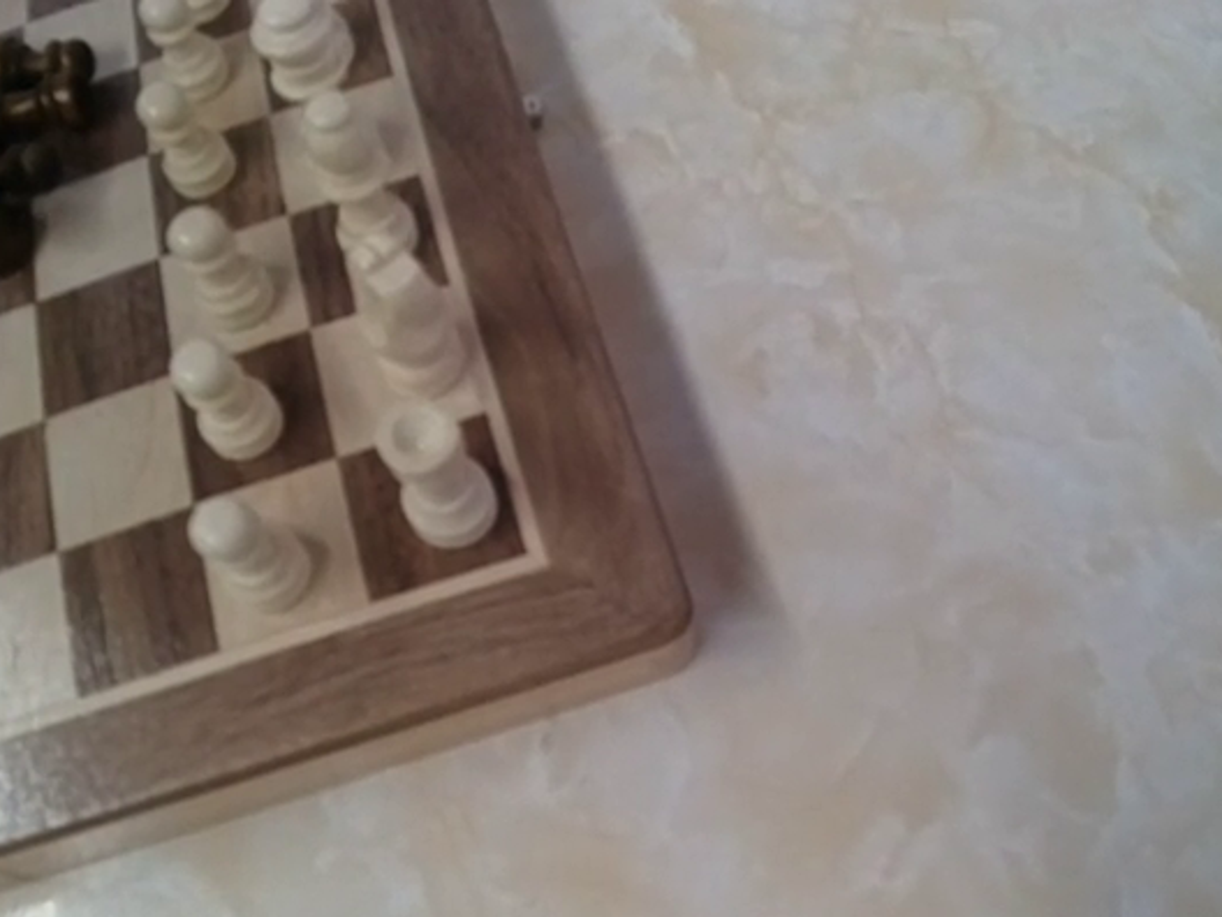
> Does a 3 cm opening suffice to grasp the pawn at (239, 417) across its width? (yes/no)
yes
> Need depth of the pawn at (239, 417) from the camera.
roughly 21.1 cm
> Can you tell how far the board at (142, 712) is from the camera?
roughly 20.3 cm
